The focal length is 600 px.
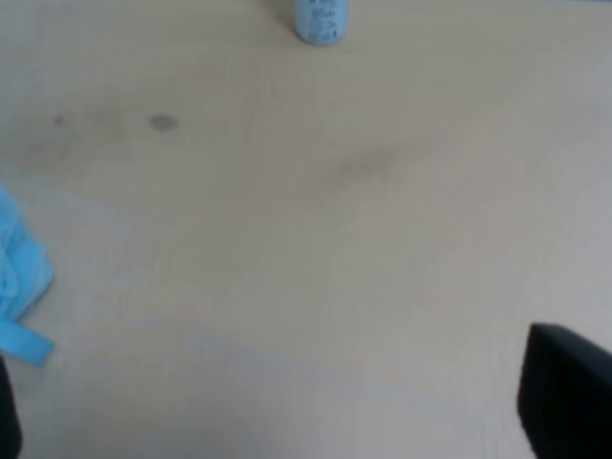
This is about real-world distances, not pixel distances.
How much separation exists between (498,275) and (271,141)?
209 mm

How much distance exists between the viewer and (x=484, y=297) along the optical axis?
40.6 centimetres

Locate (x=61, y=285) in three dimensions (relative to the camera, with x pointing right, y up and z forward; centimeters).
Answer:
(-17.0, -3.9, 42.4)

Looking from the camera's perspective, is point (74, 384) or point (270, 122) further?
point (270, 122)

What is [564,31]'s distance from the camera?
22.35 inches

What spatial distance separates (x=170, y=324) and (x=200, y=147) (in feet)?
0.530

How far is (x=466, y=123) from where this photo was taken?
19.82 inches

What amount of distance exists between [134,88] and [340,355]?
0.312 m

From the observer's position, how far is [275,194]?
0.466 metres

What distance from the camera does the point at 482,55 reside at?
0.552m

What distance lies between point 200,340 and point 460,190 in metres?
0.224

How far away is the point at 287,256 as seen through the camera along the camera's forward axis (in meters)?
0.432

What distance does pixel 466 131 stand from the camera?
0.498 m

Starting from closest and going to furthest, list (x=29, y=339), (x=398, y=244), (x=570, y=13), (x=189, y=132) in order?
(x=29, y=339) < (x=398, y=244) < (x=189, y=132) < (x=570, y=13)

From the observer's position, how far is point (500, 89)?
525 millimetres

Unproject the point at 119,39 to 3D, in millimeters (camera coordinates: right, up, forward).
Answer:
(-177, 180, 583)

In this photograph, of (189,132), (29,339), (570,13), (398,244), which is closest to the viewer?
(29,339)

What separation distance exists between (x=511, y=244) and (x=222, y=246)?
0.207 meters

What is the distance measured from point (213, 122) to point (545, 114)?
0.911 feet

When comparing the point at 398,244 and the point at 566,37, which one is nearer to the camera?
the point at 398,244

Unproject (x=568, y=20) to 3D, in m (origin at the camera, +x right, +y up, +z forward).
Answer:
(0.247, 0.197, 0.576)

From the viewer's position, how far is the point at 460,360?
0.381 metres

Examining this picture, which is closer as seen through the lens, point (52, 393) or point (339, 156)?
point (52, 393)
